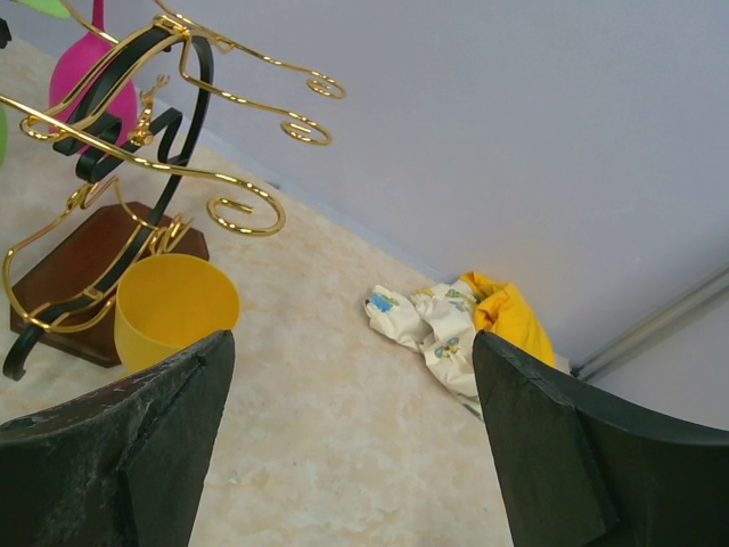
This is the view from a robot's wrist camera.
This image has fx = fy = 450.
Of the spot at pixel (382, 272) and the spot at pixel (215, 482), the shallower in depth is the spot at pixel (215, 482).
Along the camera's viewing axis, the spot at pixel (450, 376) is 22.8 inches out.
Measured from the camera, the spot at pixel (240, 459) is 16.7 inches away.
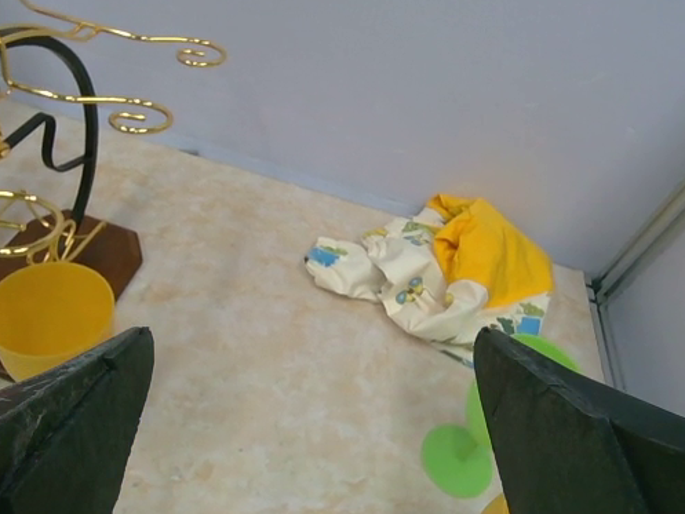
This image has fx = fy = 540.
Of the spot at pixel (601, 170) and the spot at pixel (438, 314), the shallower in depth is the spot at pixel (438, 314).
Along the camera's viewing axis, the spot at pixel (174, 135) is 30.9 inches out.
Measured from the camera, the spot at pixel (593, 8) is 23.1 inches away.
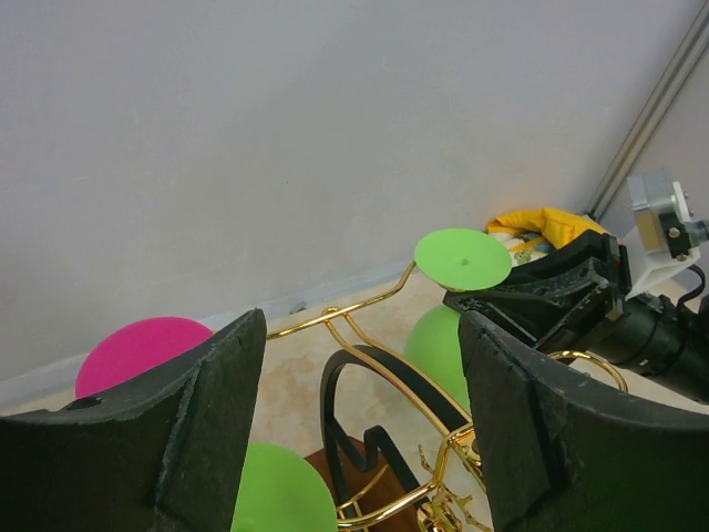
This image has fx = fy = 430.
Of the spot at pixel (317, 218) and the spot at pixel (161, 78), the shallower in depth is the spot at pixel (161, 78).
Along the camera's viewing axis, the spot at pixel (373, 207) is 23.2 inches out.
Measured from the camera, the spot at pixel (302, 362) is 21.5 inches away.
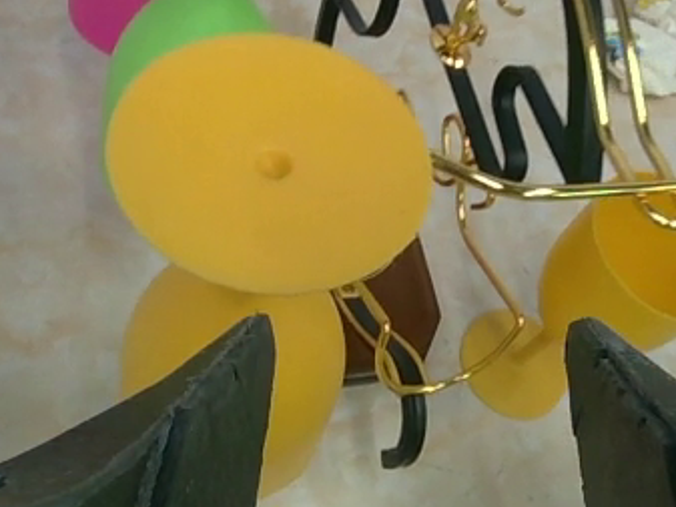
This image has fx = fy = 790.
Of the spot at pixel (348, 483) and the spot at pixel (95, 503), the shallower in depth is the spot at pixel (95, 503).
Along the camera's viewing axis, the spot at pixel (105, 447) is 3.6 inches out.
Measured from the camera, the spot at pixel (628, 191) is 8.7 inches away.
